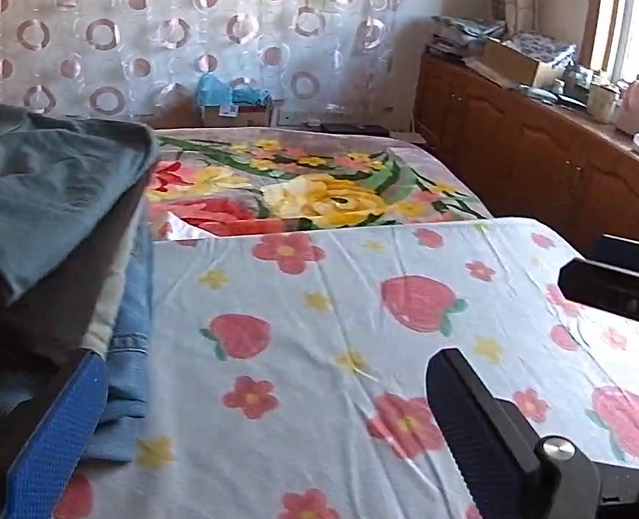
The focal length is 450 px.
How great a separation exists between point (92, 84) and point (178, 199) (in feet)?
3.88

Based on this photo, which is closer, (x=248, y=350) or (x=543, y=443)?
(x=543, y=443)

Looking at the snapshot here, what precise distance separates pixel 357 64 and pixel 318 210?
50.86 inches

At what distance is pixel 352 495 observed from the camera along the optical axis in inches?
9.65

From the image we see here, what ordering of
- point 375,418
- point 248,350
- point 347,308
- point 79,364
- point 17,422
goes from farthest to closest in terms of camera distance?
1. point 347,308
2. point 248,350
3. point 375,418
4. point 79,364
5. point 17,422

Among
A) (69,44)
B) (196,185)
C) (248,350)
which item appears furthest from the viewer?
(69,44)

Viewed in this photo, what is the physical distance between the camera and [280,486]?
0.24 meters

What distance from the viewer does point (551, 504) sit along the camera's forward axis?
0.06 m

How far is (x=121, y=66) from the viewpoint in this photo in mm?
1756

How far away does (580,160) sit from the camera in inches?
54.79

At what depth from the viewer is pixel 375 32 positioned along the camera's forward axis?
6.531ft

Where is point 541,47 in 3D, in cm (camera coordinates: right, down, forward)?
(101.8, -91.9, 171.2)

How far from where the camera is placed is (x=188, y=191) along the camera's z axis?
1.09 meters

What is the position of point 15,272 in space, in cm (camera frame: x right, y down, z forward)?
(-13.6, 0.7, 17.3)

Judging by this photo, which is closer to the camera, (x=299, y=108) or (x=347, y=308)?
(x=347, y=308)

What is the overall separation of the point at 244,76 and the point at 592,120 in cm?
151.7

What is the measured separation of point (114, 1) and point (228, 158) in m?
1.06

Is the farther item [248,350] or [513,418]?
[248,350]

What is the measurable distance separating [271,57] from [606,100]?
1.48m

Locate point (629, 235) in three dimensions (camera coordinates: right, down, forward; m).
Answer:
(1.011, -0.066, 1.236)

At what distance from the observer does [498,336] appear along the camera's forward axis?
0.38 metres

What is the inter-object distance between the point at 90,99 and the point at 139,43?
13.44 inches

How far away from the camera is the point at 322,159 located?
4.443ft
